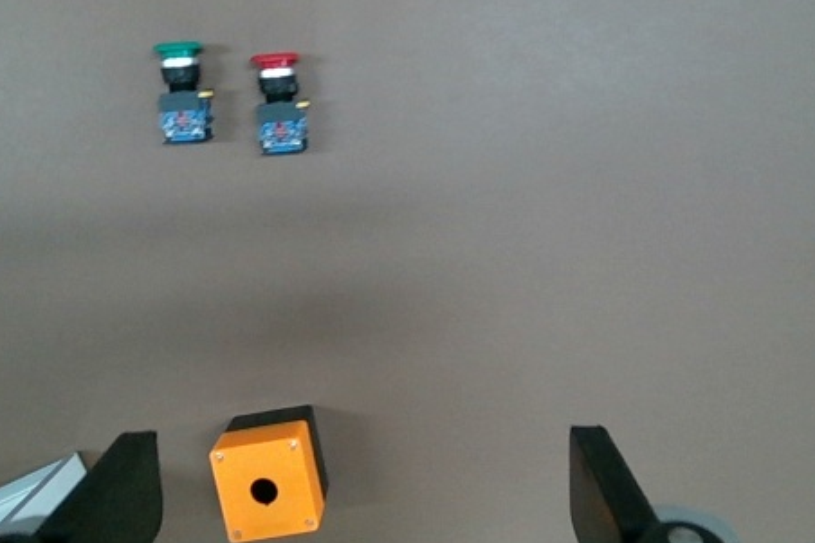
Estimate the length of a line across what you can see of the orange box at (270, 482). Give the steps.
Physical span ≈ 9.5 cm
Opposite edges: (259, 414), (279, 535)
Span in the image = sqrt((279 - 259)^2 + (535 - 414)^2) = 123 px
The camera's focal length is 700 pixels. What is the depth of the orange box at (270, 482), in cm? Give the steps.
Distance from the camera = focal length * physical span / span in the image = 700 * 9.5 / 123 = 54.1 cm
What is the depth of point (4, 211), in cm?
58.9
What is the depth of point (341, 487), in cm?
60.8
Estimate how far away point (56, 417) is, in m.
0.61
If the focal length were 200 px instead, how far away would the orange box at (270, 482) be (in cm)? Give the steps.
Distance from the camera = focal length * physical span / span in the image = 200 * 9.5 / 123 = 15.4 cm
